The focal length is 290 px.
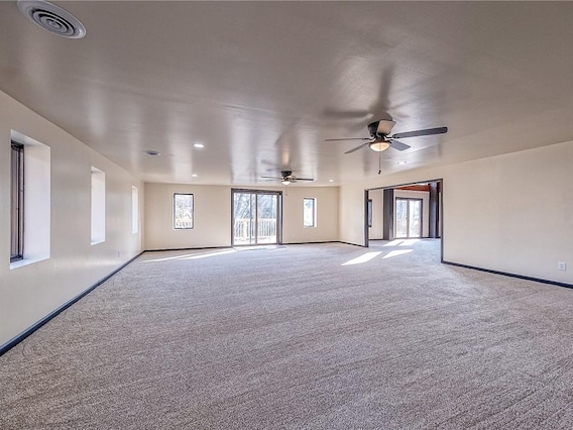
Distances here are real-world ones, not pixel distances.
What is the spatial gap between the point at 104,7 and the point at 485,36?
7.27ft

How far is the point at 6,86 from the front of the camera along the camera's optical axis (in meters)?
2.49

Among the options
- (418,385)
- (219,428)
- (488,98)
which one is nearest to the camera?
(219,428)

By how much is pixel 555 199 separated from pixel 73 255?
7263 mm

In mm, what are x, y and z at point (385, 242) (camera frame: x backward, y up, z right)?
(-11397, -1105, 3980)

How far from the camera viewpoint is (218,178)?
8168mm

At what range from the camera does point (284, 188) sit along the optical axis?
10818mm

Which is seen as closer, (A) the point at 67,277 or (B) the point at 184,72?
(B) the point at 184,72

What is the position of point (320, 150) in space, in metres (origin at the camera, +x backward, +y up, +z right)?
(-4.87, 1.09, 0.58)

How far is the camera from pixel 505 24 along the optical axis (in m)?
1.67

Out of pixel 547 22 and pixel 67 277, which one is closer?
pixel 547 22

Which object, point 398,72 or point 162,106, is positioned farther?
point 162,106

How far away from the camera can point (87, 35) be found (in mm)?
1775

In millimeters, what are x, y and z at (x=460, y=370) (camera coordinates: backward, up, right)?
(-2152, -1184, 1324)

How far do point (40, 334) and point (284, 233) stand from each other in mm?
8289

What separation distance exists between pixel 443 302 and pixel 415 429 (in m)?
2.61

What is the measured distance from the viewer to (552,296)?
157 inches

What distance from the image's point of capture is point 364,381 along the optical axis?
206cm

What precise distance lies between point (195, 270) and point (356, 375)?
472 cm

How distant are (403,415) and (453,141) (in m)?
3.93

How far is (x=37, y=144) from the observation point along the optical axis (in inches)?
129

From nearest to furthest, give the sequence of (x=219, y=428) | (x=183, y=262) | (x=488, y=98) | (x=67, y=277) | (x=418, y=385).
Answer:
(x=219, y=428), (x=418, y=385), (x=488, y=98), (x=67, y=277), (x=183, y=262)

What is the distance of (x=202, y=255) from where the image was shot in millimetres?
8213
